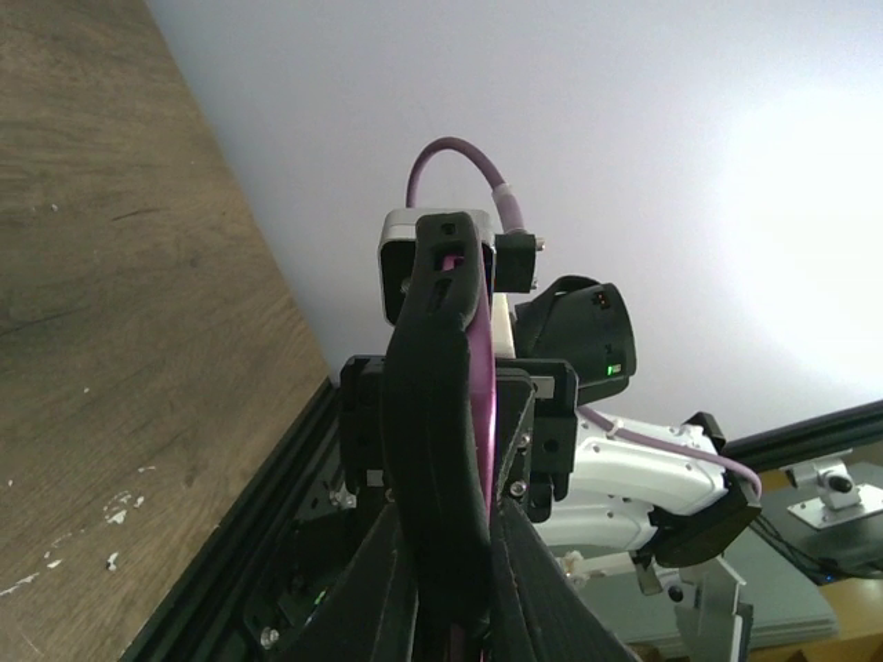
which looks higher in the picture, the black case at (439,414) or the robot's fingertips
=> The black case at (439,414)
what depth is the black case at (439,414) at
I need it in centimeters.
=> 6.7 centimeters
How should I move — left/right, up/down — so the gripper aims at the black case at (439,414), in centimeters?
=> Left 0.2 centimeters / up 3.5 centimeters
